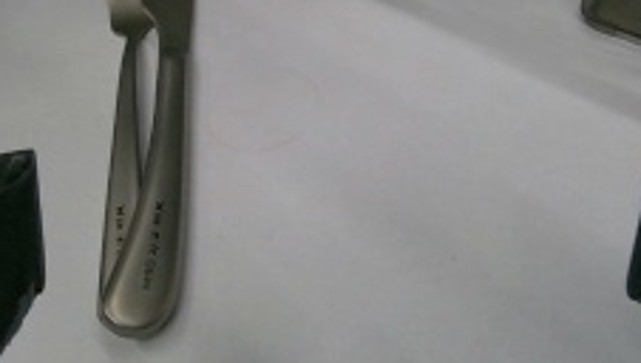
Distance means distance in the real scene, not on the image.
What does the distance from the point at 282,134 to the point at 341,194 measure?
0.032 m

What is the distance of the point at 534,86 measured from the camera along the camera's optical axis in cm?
19.4

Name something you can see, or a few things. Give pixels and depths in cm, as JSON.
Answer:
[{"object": "steel knife", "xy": [163, 137], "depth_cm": 19.8}]

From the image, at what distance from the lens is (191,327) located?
0.160 meters

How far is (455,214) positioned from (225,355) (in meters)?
0.070

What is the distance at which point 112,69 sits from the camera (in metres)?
0.231

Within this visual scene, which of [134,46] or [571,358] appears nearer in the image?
[571,358]

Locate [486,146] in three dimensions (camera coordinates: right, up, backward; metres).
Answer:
(0.048, 0.011, -0.182)

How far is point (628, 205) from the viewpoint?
0.538 ft

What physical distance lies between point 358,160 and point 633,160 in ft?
0.242

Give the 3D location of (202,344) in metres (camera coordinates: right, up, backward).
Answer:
(-0.030, -0.041, -0.157)

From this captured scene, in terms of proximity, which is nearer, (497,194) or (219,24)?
(497,194)

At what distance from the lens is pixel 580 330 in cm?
14.6

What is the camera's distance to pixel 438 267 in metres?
0.161

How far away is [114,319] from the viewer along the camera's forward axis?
158 mm

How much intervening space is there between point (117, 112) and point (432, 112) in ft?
0.350

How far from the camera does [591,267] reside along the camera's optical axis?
0.509ft

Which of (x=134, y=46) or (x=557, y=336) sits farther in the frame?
(x=134, y=46)
